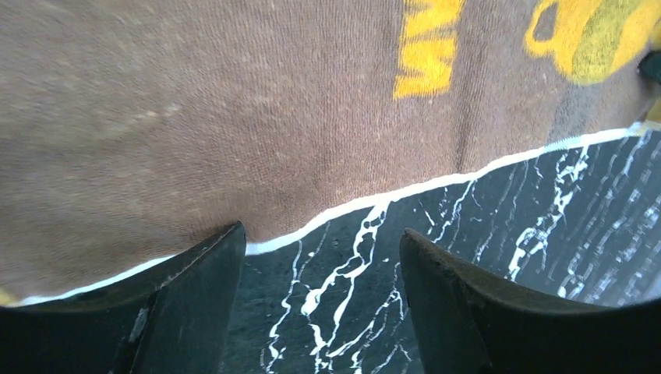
Given the bare table at (507, 234) and the yellow lettering at (425, 47), return the one farther from the camera.
Answer: The bare table.
pixel (353, 123) vs pixel (130, 224), which is further away
Answer: Pixel (353, 123).
depth check: pixel (262, 140) vs pixel (410, 278), which is farther
Answer: Pixel (262, 140).
I need the actual distance from pixel (410, 278) to pixel (353, 123), not the on-screen one. Roughly is fine.
Answer: 0.08m.
Given pixel (542, 71) and pixel (374, 107), return the one closer to the camera.
Answer: Pixel (374, 107).
Give an estimate of the distance between the yellow lettering at (425, 47) and the bare table at (507, 234). Roughly is fine.
Answer: 0.20m.
